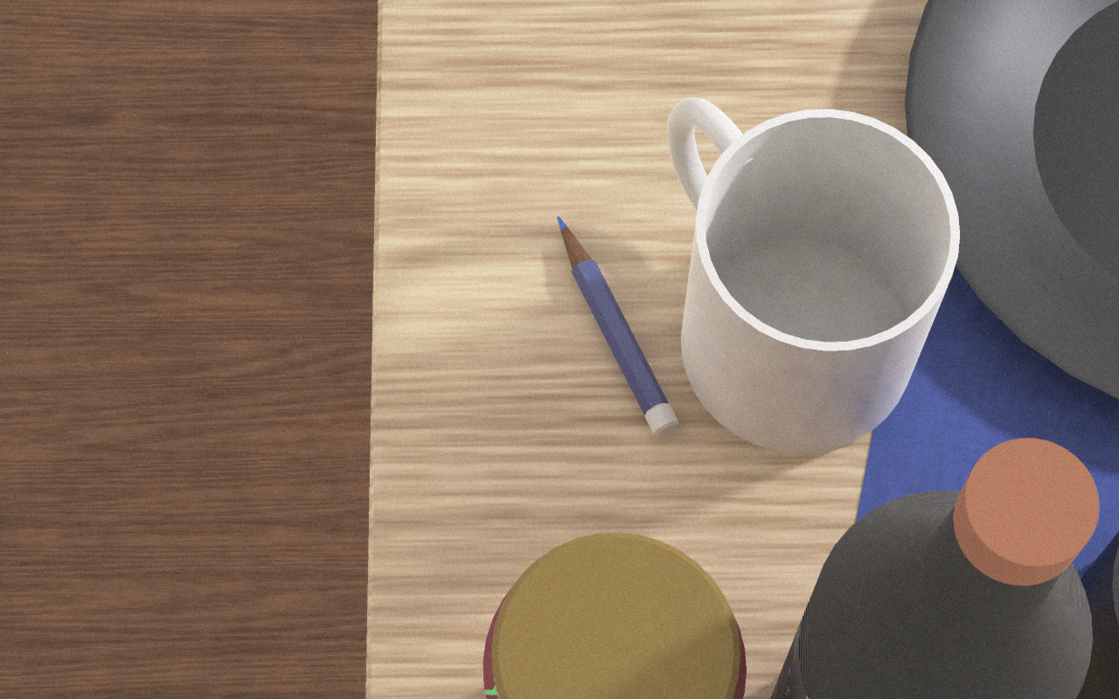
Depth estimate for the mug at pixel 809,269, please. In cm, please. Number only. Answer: 85.6
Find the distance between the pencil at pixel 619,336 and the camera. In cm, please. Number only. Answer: 84.2
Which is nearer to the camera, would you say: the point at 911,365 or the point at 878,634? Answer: point at 878,634
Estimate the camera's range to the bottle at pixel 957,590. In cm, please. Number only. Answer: 54.9
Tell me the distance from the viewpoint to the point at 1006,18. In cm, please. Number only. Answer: 88.4
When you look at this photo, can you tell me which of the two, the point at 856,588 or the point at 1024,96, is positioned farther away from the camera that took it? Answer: point at 1024,96
